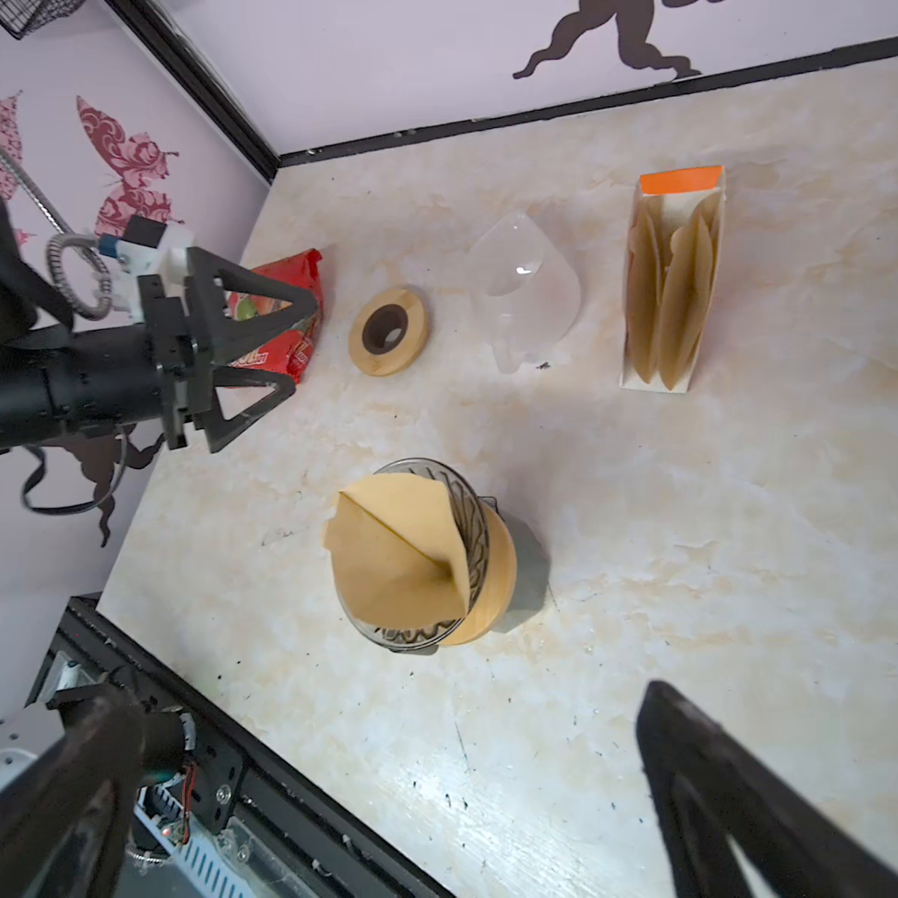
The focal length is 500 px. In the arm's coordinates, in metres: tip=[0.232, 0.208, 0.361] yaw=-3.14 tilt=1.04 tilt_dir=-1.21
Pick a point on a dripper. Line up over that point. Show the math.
Dripper: at (474, 513)
Going straight down, the gripper lands at: (627, 703)
Offset right in the picture ≈ -0.045 m
Offset up in the picture ≈ 0.095 m
Picture right, in the arm's axes = (cos(yaw), sin(yaw)) = (cos(-3.14), sin(-3.14)) = (-1.000, -0.002)
Picture up, in the arm's axes = (-sin(yaw), cos(yaw)) = (0.002, -1.000)
Move = offset right × picture right + offset up × picture up = -0.045 × (-1.000, -0.002) + 0.095 × (0.002, -1.000) = (0.045, -0.095) m
New position = tip + move = (0.232, 0.208) + (0.045, -0.095) = (0.277, 0.113) m
Length of the move = √(0.045² + (-0.095)²) = 0.105 m
Lined up before moving (within 0.02 m)? 0.105 ≥ 0.02, so no
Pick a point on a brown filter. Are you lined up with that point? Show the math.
Brown filter: at (398, 552)
Going straight down, the gripper lands at: (627, 703)
Offset right in the picture ≈ -0.110 m
Offset up in the picture ≈ 0.086 m
Picture right, in the arm's axes = (cos(yaw), sin(yaw)) = (cos(-3.14), sin(-3.14)) = (-1.000, -0.002)
Picture up, in the arm's axes = (-sin(yaw), cos(yaw)) = (0.002, -1.000)
Move = offset right × picture right + offset up × picture up = -0.110 × (-1.000, -0.002) + 0.086 × (0.002, -1.000) = (0.110, -0.086) m
New position = tip + move = (0.232, 0.208) + (0.110, -0.086) = (0.342, 0.122) m
Length of the move = √(0.110² + (-0.086)²) = 0.140 m
Lined up (within 0.02 m)? 0.140 ≥ 0.02, so no
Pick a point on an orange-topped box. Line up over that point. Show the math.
Orange-topped box: at (673, 286)
Going straight down, the gripper lands at: (627, 703)
Offset right in the picture ≈ 0.094 m
Offset up in the picture ≈ 0.253 m
Picture right, in the arm's axes = (cos(yaw), sin(yaw)) = (cos(-3.14), sin(-3.14)) = (-1.000, -0.002)
Picture up, in the arm's axes = (-sin(yaw), cos(yaw)) = (0.002, -1.000)
Move = offset right × picture right + offset up × picture up = 0.094 × (-1.000, -0.002) + 0.253 × (0.002, -1.000) = (-0.093, -0.253) m
New position = tip + move = (0.232, 0.208) + (-0.093, -0.253) = (0.139, -0.045) m
Length of the move = √((-0.093)² + (-0.253)²) = 0.270 m
Lined up before moving (within 0.02 m)? 0.270 ≥ 0.02, so no
